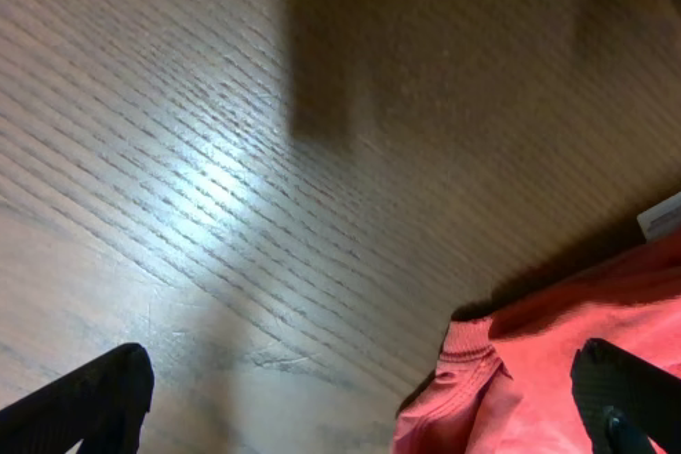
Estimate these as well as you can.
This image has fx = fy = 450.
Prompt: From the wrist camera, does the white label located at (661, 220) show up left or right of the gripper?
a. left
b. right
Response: b

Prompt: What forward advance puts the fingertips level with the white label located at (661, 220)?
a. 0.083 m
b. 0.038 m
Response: a

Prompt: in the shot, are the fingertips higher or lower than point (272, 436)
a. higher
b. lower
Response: a

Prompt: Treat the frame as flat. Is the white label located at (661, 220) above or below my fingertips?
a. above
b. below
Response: a

